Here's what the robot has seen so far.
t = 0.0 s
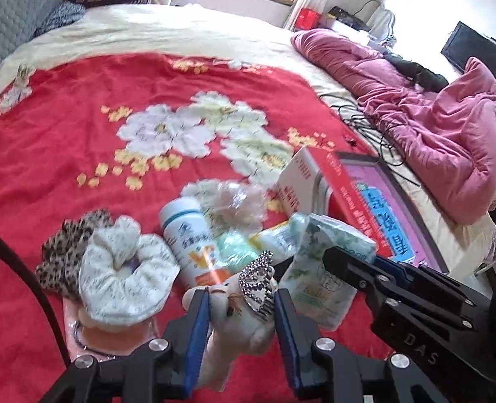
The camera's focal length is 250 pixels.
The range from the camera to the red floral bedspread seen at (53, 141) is 11.9 in.
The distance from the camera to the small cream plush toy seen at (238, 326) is 4.1 in.
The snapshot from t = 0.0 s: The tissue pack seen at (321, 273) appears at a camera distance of 6.6 in.
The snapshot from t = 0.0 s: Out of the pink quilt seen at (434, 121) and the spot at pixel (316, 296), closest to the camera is the spot at pixel (316, 296).
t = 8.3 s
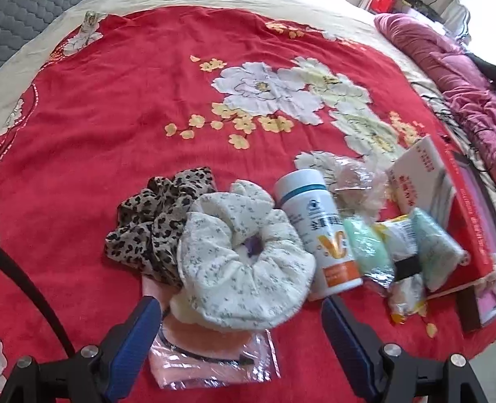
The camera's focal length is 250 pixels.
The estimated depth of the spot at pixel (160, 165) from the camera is 9.2 in.
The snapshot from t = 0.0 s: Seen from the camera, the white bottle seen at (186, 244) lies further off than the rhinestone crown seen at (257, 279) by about 4.6 in.
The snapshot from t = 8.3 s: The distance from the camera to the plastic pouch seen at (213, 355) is 5.6 in.
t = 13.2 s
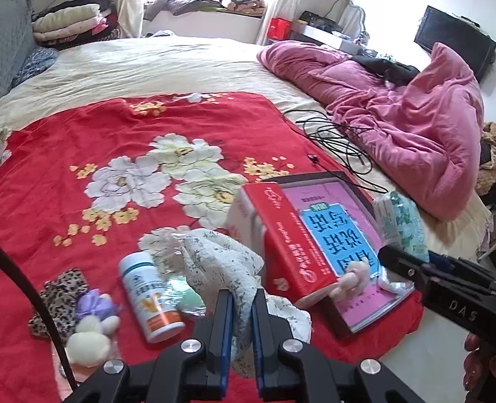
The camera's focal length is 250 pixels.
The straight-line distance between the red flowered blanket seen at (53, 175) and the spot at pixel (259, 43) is 119.9 in.
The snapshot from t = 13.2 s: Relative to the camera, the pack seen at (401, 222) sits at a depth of 7.2 in.
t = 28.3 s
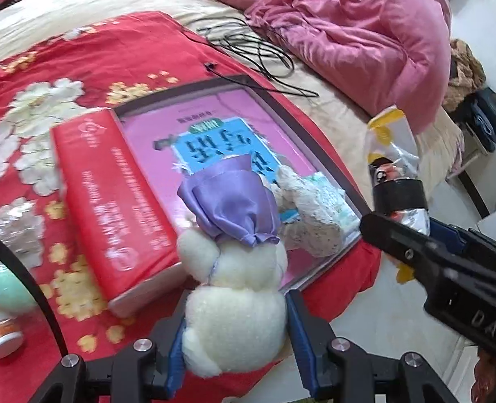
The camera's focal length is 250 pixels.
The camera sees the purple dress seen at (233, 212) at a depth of 4.1 in.
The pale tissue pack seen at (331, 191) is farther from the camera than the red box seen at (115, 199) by 3.9 in.
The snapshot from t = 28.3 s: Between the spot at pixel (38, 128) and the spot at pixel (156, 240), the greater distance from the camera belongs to the spot at pixel (38, 128).
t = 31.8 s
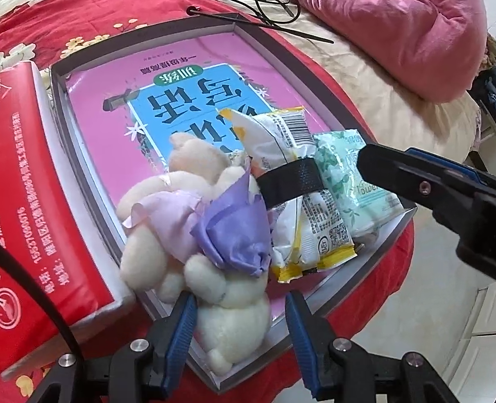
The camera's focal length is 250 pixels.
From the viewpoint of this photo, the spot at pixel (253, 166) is 5.6 in away.
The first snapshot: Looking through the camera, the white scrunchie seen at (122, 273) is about 7.3 in away.
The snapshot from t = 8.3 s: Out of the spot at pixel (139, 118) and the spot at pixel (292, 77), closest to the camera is the spot at pixel (139, 118).
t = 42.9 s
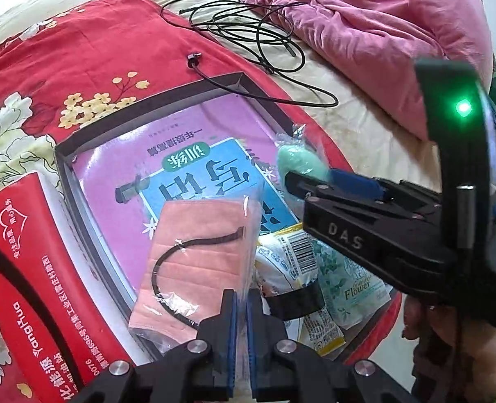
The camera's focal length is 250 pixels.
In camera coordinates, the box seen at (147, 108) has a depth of 9.2 in.
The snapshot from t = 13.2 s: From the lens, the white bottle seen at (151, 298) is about 10.0 in away.
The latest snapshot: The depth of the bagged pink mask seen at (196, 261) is 5.0 in.
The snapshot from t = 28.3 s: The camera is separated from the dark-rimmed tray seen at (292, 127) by 14.1 in.
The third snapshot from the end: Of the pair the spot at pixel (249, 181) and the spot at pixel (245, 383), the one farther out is the spot at pixel (245, 383).
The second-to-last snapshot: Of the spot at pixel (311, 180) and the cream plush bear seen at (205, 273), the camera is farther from the spot at pixel (311, 180).
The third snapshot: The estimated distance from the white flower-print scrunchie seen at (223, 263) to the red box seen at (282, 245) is 7.4 in.
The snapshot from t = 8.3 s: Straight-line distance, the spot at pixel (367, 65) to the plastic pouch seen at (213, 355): 25.8 in.
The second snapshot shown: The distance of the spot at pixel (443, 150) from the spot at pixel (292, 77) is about 10.2 in.
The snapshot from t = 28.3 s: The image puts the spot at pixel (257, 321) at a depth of 3.5 in.
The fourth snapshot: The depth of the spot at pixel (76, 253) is 8.2 in.
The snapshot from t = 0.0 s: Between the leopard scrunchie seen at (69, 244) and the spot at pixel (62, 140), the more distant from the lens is the spot at pixel (62, 140).
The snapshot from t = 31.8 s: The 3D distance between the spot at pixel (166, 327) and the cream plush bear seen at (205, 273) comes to 1.3 in.
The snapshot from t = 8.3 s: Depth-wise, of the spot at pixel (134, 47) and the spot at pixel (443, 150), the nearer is the spot at pixel (443, 150).
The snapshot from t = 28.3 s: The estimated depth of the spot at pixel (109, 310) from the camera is 7.6 in.
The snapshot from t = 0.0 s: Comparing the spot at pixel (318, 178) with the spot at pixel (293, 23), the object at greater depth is the spot at pixel (293, 23).
